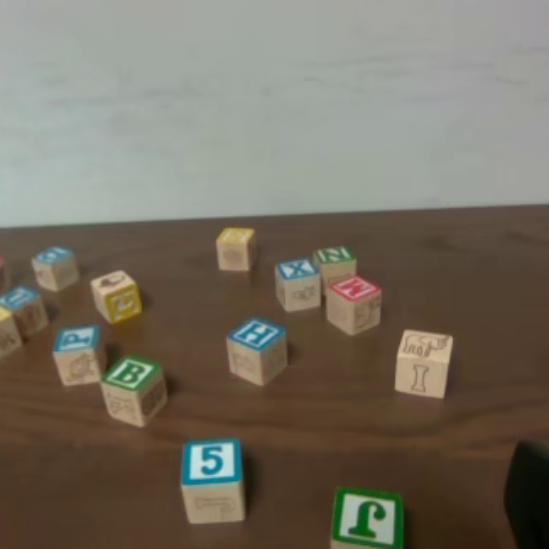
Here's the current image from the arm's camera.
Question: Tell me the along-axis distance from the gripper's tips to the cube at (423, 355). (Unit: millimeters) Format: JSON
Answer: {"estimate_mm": 217}

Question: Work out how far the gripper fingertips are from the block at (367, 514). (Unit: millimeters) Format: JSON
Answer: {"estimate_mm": 173}

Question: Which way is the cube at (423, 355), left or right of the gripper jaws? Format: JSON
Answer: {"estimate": "right"}

